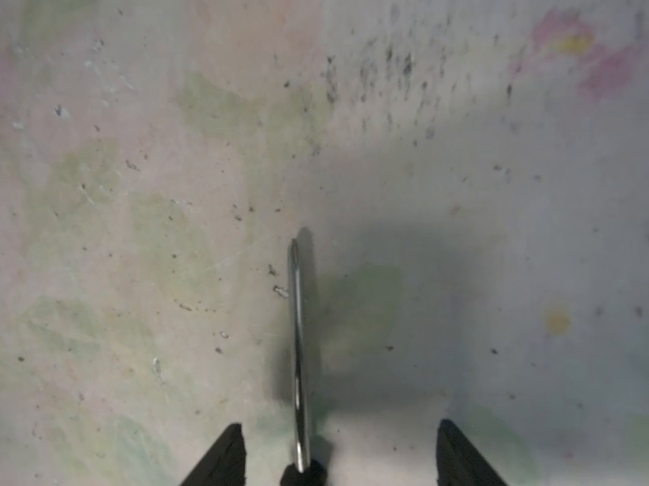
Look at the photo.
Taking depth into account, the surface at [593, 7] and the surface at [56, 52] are 6.2in apart.
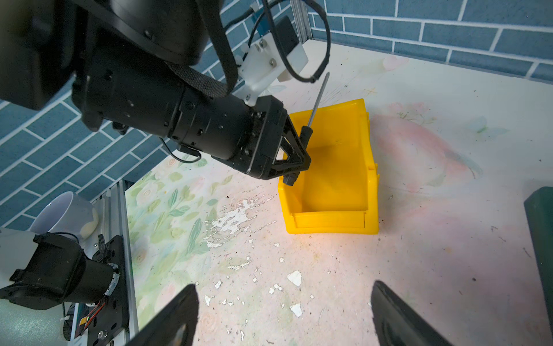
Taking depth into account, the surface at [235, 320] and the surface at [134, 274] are 9.7in apart.
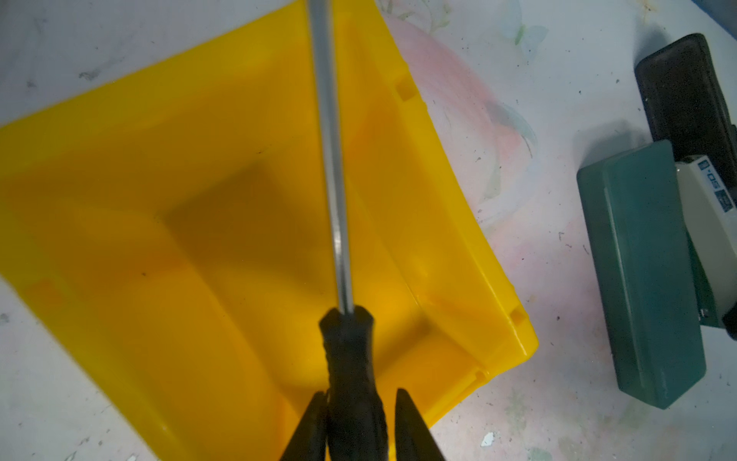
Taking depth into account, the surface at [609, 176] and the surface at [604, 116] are 2.7in apart.
